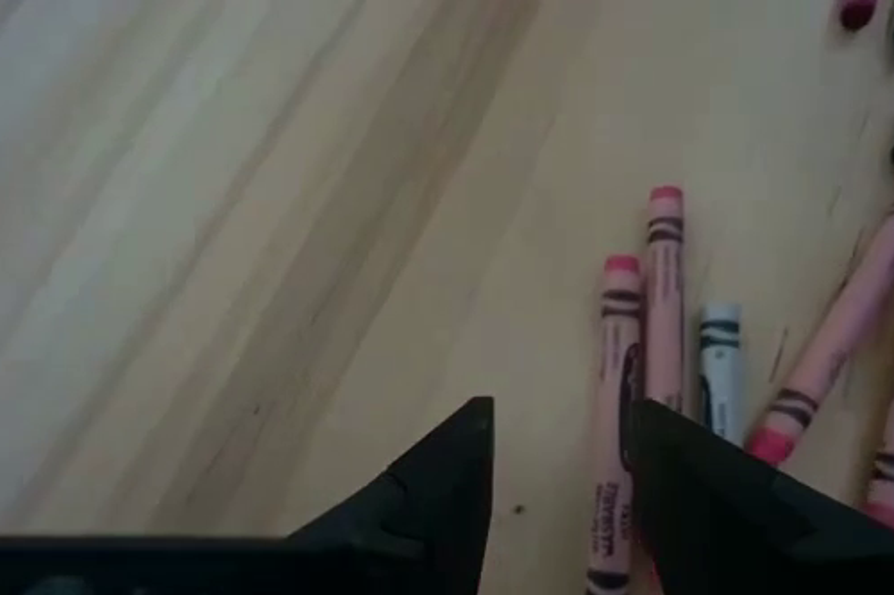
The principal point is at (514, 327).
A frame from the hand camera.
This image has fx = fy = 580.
Q1. Determine where the pink crayon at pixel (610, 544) lies with respect to the gripper's fingertips, reporting x, y, z in millimetres with camera axes x right, y down, z forward.
A1. (10, 26, 11)

